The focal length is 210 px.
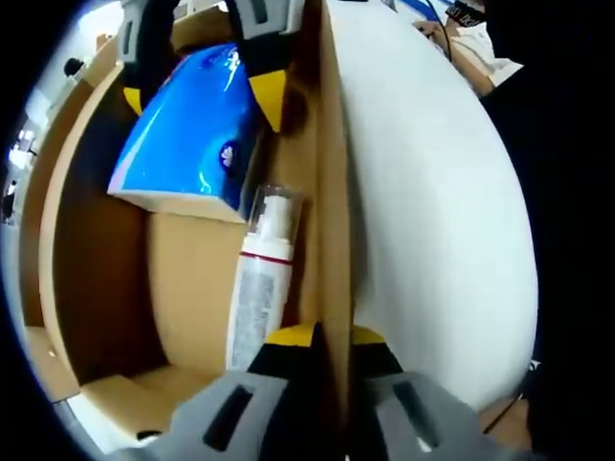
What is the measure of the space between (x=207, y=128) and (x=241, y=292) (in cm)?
8.8

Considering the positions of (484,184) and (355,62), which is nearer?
(484,184)

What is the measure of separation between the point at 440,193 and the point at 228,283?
7.00 inches

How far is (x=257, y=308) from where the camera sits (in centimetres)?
9.8

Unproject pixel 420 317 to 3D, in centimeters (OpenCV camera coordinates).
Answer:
(8.2, 6.4, 12.5)

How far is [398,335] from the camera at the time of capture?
0.123m

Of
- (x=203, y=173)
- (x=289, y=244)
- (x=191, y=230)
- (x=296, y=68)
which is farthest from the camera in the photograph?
(x=296, y=68)

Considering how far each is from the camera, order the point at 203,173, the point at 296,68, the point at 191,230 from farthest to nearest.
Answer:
the point at 296,68 > the point at 191,230 > the point at 203,173

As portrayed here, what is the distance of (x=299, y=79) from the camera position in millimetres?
160

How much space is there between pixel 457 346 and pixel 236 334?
17.0 centimetres

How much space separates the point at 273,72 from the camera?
85 mm

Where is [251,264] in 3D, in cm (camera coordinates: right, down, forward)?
(-2.9, 1.7, 10.3)

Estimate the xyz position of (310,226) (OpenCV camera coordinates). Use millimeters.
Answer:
(2, -3, 136)

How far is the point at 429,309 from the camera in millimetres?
126

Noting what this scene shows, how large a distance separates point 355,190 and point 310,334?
101 mm

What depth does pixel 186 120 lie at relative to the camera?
0.290ft

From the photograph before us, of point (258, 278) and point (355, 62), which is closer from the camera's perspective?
point (258, 278)

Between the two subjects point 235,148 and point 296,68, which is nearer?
point 235,148

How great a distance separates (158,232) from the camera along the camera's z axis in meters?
0.135

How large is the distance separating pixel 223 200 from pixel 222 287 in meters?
0.067

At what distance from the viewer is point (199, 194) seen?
0.279ft

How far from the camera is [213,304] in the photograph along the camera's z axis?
0.411ft

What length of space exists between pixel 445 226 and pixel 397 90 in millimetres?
150
